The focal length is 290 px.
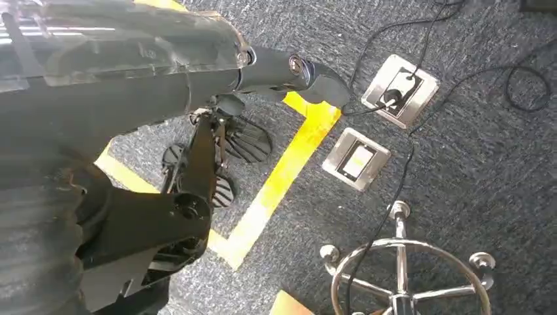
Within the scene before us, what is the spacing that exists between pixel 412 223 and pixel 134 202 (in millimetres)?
541

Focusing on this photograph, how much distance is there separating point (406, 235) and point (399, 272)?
3.43 inches

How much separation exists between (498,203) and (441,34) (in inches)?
13.43

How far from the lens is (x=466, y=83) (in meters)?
0.52

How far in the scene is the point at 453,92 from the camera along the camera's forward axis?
1.723 feet

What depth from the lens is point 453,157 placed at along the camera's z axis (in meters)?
0.55

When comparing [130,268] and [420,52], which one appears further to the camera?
[420,52]

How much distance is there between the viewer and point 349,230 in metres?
0.66

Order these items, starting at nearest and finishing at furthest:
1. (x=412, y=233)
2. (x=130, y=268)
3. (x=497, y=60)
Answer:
(x=130, y=268) < (x=497, y=60) < (x=412, y=233)

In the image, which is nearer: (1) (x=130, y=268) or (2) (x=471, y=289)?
(1) (x=130, y=268)

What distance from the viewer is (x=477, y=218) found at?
0.56 metres

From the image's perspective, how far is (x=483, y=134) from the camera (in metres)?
0.53

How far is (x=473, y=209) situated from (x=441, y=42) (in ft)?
1.08

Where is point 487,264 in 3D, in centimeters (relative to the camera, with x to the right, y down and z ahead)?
(42.3, 21.3, 56.8)

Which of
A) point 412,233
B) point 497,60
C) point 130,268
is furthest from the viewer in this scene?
point 412,233

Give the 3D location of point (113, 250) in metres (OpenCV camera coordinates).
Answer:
(-0.141, 0.079, 0.245)

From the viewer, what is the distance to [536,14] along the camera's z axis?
466 mm

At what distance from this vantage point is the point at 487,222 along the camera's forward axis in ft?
1.84

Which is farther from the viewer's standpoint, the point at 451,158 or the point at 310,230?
the point at 310,230

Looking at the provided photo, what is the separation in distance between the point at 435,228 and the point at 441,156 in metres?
0.15

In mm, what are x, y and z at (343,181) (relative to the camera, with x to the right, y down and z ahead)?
(145, 49, 633)

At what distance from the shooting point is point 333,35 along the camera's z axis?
562mm
